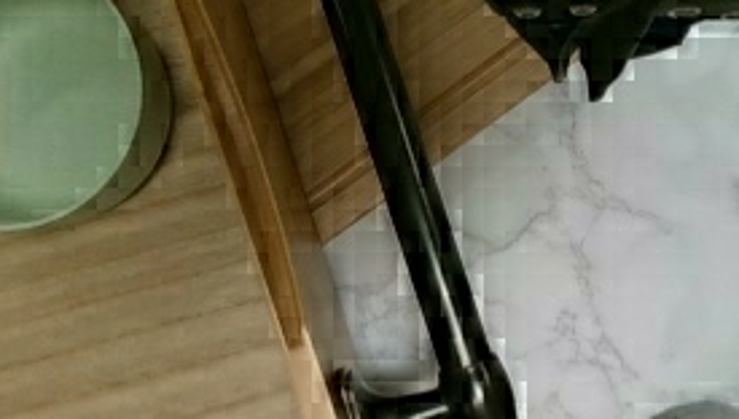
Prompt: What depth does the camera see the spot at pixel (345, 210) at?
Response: 0.404 meters.

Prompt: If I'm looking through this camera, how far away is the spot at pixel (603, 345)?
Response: Somewhere near 0.403 meters.

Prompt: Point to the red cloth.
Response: There isn't a red cloth in this view.

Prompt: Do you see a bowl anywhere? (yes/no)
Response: Yes.

